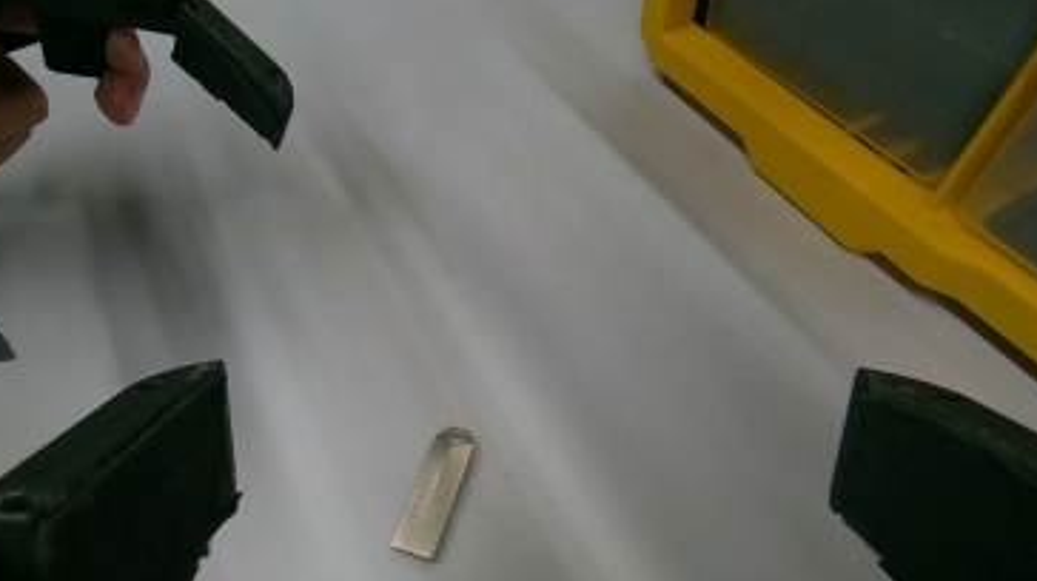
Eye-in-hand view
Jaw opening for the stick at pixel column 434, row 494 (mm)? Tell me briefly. For the stick at pixel column 434, row 494, the width is 15 millimetres.
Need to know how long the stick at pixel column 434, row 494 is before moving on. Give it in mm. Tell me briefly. The estimate for the length of the stick at pixel column 434, row 494 is 38 millimetres.
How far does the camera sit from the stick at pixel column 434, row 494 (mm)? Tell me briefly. The depth of the stick at pixel column 434, row 494 is 178 millimetres.
